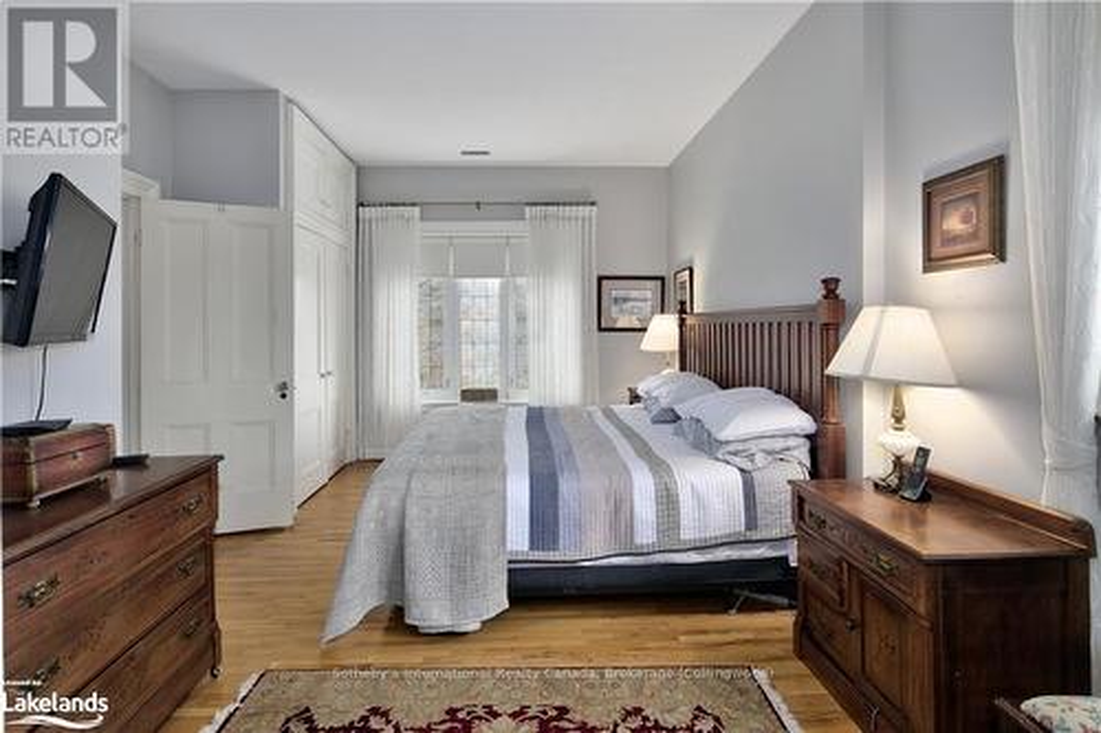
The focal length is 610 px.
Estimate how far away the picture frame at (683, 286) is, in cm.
507.4
